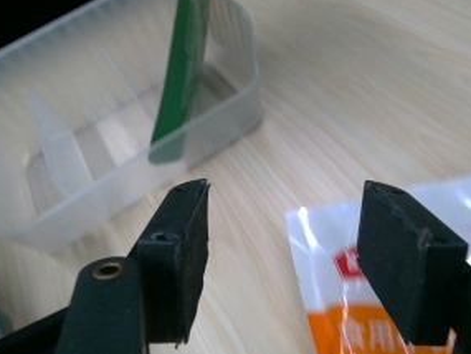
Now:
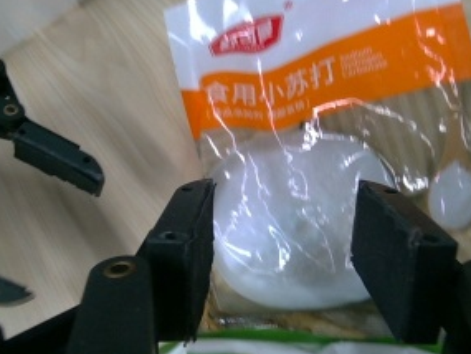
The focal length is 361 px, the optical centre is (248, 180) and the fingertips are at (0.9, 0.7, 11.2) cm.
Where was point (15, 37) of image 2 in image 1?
[127, 201]
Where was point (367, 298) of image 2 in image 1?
out of view
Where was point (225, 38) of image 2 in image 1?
[351, 256]
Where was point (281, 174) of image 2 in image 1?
out of view
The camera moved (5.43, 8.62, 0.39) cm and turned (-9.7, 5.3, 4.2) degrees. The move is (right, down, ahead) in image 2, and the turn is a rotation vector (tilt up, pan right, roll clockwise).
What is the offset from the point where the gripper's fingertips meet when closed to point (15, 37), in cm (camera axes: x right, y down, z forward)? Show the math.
Match in image 1: (127, 201)
Lens distortion: small
Without the rotation = (127, 201) rotated by (9.7, -5.3, -4.2) degrees = (88, 150)
Disparity in y = 150 − 37 = 113 px
Pixels from centre = 150 − 180 = -30 px
Depth = (focal length × move down − pixels from centre × move ahead) ÷ disparity = (361 × 8.62 − (-30) × 0.39) ÷ 113 = (3111.82 − (-11.7)) ÷ 113 = 3123.52 ÷ 113 = 27.6 cm
Right of the camera ≈ -18.1 cm
Down from the camera ≈ -11.1 cm
Offset = (right, down, depth) − fingertips = (-18.1, -11.1, 27.6) − (0.9, 0.7, 11.2) = (-19.0, -11.8, 16.4) cm
If I closed now, would that point be between the fingertips? no
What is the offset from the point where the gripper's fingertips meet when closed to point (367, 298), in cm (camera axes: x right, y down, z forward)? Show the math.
Match in image 1: out of view, so can't triangulate
Depth by eye ≈ 14.2 cm
Right of the camera = (x − centre x) × depth ÷ focal length = (367 − 248) × 14.2 ÷ 361 = 4.7 cm
Down from the camera = (y − centre y) × depth ÷ focal length = (298 − 180) × 14.2 ÷ 361 = 4.6 cm
Offset = (right, down, depth) − fingertips = (4.7, 4.6, 14.2) − (0.9, 0.7, 11.2) = (3.8, 3.9, 3.0) cm
If I closed now, would that point be between the fingertips? no
